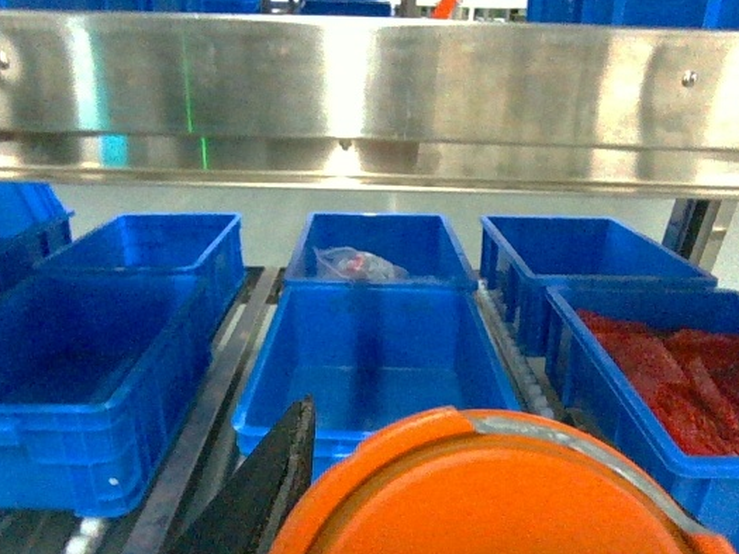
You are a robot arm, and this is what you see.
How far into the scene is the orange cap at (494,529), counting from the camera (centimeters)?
6.5 centimeters

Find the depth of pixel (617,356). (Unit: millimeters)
932 millimeters

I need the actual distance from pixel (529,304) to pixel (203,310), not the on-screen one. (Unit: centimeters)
59.5 centimeters

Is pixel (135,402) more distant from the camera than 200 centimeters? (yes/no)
no

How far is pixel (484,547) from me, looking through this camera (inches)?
2.5 inches

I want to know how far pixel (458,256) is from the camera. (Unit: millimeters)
1115 millimeters

